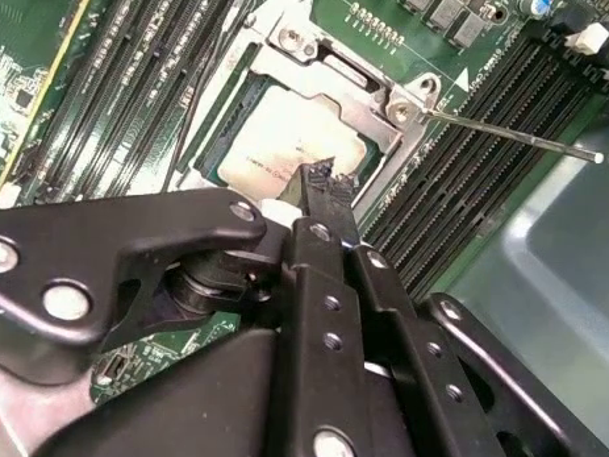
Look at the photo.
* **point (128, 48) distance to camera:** 16.4 centimeters
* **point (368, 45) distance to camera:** 17.6 centimeters
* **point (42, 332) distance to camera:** 6.1 centimeters
